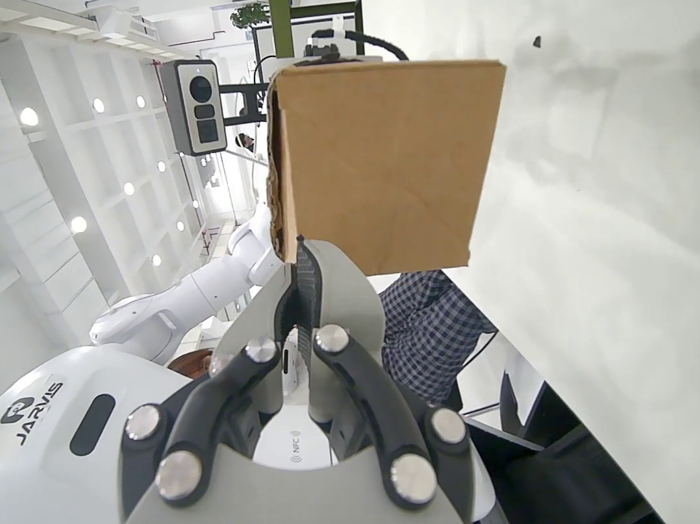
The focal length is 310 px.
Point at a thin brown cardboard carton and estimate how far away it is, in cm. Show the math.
Location: (380, 150)
Opposite edges: (386, 63), (386, 272)
Span in the image = 272 - 63 = 209 px
Physical span ≈ 9.5 cm
Distance from the camera = focal length · physical span / span in the image = 310 · 9.5 / 209 = 14.1 cm
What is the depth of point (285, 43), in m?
0.865
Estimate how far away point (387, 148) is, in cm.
13.6
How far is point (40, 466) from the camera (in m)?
0.260
